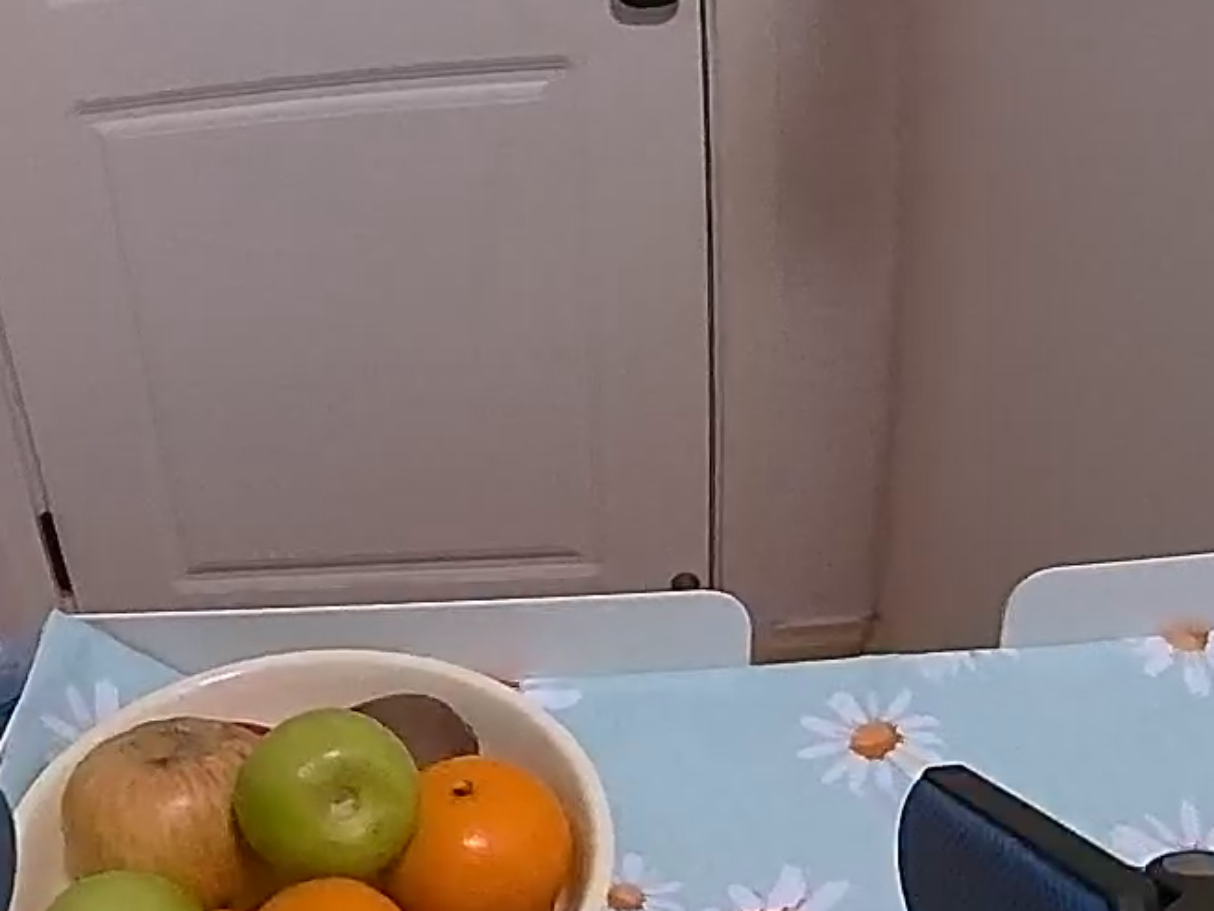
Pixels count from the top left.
To shove the green apple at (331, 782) toward the middle of the image, which side of it do you press on, right or left?
left
Does hugging the right side of the frame give less or more clearance from the green apple than hugging the left side?
more
